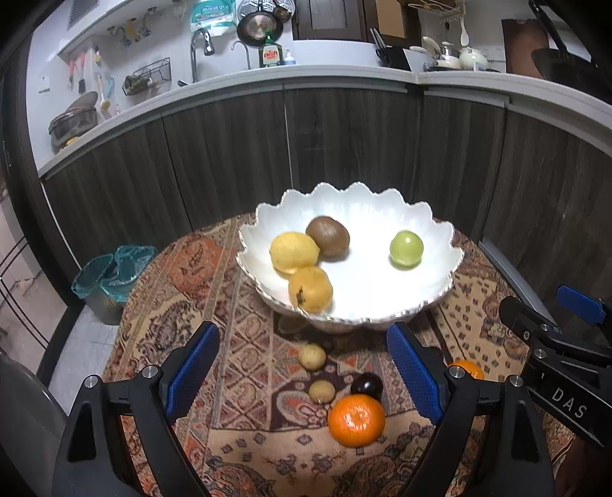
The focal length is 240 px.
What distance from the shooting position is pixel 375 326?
0.198 metres

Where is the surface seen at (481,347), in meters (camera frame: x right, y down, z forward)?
(0.205, 0.101, 0.200)

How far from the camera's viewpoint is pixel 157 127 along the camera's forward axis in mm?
580

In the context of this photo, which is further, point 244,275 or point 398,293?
point 244,275

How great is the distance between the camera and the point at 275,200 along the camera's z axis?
0.799 m

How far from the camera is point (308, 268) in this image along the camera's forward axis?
0.923 feet

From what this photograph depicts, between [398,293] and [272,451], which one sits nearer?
[272,451]

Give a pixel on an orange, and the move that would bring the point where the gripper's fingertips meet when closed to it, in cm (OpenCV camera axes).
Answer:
(357, 419), offset (4.0, 8.5, 1.3)

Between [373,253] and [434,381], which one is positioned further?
[373,253]

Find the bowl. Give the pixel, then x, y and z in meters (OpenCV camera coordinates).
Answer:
(440, 237), at (0.191, -0.031, 0.288)

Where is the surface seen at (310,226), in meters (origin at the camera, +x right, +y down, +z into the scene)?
(0.011, -0.046, 0.325)

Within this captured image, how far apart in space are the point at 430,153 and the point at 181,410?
2.685 feet

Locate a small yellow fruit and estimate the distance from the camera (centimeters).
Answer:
(312, 356), 20.7 centimeters

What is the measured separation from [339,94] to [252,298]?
648 mm

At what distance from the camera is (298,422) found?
0.568 ft

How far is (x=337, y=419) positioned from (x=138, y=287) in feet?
1.154

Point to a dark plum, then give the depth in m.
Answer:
[366,384], 0.179 m

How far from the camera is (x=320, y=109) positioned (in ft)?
2.011

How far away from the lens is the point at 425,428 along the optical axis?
0.488ft

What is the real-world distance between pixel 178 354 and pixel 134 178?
0.901 m

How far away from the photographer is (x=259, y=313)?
0.276 metres
